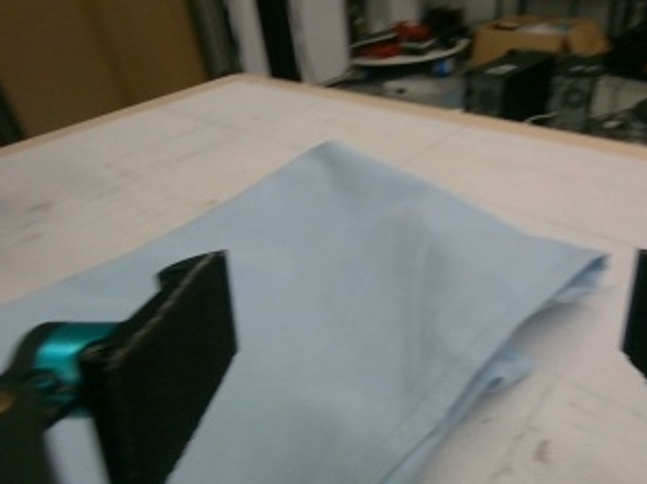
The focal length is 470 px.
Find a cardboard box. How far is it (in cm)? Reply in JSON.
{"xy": [519, 33], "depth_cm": 246.9}
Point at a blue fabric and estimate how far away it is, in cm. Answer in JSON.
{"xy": [391, 282], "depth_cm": 25.2}
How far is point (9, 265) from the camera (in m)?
0.322
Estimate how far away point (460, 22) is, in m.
3.172
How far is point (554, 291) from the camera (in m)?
0.218
